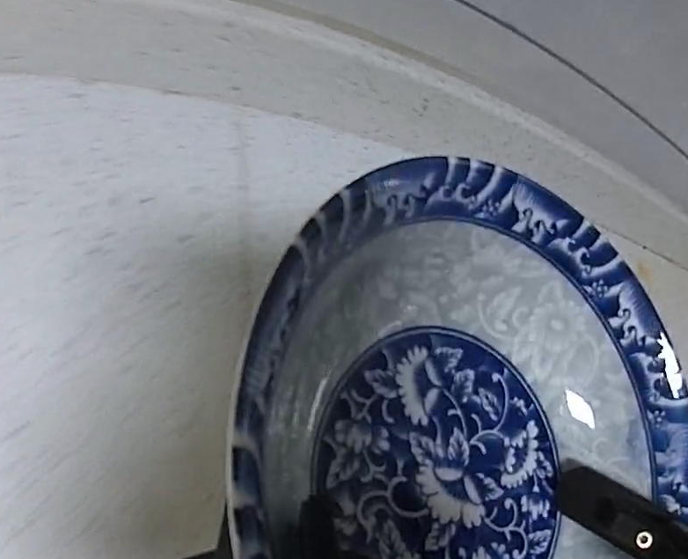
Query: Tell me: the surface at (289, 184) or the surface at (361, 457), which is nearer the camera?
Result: The surface at (361, 457)
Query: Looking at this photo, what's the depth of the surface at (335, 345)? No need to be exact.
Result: Around 5 inches
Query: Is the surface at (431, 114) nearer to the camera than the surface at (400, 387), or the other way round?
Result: The surface at (400, 387)
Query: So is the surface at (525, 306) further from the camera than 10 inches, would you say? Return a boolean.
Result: False
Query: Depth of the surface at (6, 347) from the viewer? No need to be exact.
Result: Around 5 inches
